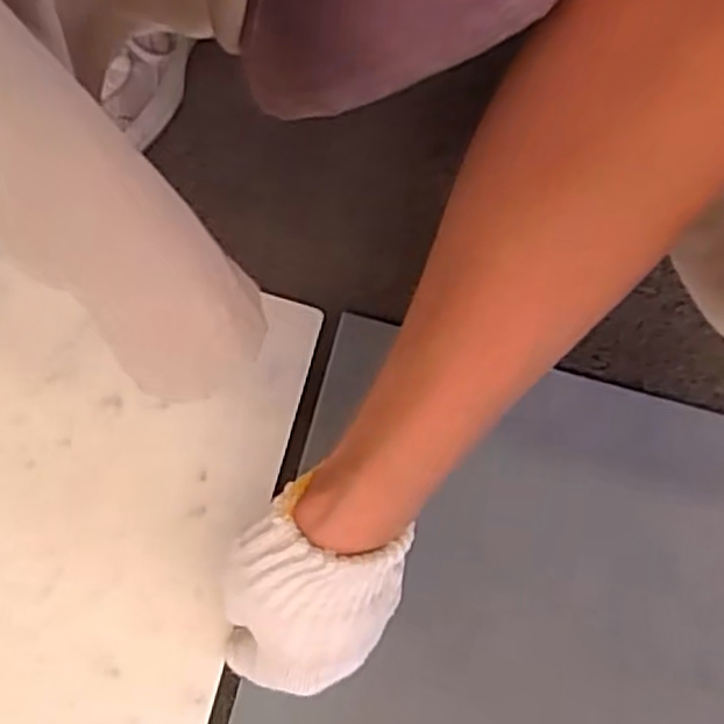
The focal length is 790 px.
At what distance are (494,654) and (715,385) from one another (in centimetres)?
20.1

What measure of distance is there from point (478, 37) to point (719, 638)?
13.17 inches

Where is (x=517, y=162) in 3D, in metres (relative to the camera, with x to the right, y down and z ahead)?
(0.040, -0.053, 0.239)

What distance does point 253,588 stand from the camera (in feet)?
1.031

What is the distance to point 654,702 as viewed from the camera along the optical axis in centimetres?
41.4

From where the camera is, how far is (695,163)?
218mm

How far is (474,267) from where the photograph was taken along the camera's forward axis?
250 mm

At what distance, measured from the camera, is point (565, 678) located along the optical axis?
0.409 metres

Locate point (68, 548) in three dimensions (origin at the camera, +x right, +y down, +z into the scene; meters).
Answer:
(-0.161, 0.102, 0.401)

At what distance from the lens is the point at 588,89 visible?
22.5 cm

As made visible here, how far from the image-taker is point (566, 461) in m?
0.440

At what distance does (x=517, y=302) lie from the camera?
24.8 cm

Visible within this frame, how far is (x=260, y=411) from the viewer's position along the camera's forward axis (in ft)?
1.429

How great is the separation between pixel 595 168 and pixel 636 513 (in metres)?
0.262

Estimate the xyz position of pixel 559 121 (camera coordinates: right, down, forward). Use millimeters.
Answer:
(49, -61, 230)
